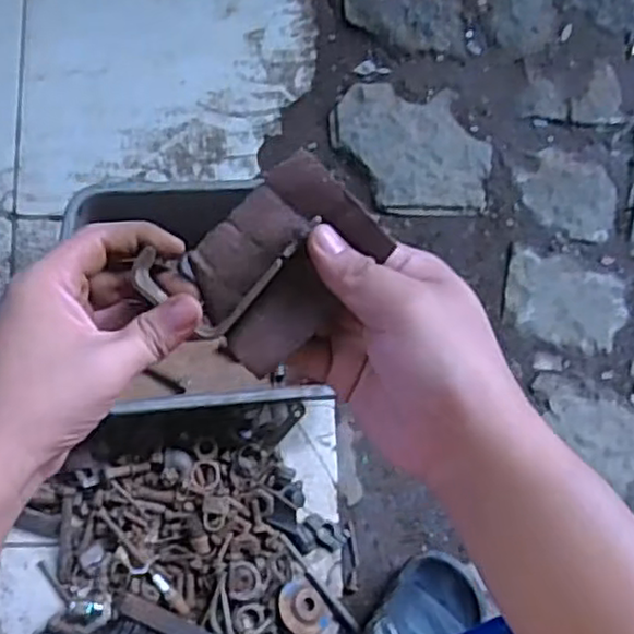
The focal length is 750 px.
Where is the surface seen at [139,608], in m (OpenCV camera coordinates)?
(-0.186, 0.307, 0.751)

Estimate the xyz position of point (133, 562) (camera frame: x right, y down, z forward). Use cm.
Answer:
(-20.5, 27.5, 80.5)

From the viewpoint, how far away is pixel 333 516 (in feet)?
2.93

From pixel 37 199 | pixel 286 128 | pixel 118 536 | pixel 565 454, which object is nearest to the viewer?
pixel 565 454

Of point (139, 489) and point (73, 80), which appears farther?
point (73, 80)

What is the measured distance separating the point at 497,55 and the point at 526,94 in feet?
0.22

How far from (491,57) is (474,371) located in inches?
33.45

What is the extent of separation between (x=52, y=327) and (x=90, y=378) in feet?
0.10

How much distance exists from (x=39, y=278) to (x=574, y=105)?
3.005ft

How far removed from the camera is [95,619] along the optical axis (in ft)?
2.55

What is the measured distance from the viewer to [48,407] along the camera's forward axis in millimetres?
336

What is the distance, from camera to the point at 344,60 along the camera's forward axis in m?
1.06

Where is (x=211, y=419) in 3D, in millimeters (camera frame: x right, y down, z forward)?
(-126, 122, 879)

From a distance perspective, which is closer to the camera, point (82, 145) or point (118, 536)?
point (118, 536)

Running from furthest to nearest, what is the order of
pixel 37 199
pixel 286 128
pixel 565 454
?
pixel 286 128 → pixel 37 199 → pixel 565 454

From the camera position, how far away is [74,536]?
2.614ft

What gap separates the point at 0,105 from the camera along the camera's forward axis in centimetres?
94.0

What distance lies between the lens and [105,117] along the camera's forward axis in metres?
0.97

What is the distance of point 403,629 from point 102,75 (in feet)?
2.51

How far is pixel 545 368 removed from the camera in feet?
3.32

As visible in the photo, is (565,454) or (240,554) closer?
(565,454)

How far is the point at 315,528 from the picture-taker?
2.887ft

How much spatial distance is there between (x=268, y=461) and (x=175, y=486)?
0.12 meters
